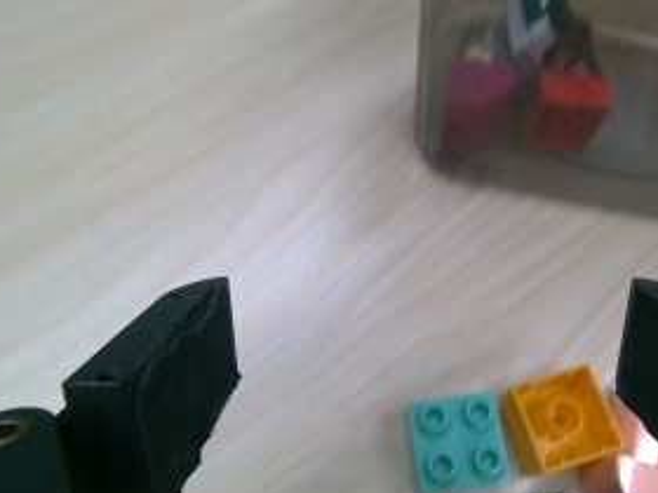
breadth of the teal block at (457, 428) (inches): 1.2
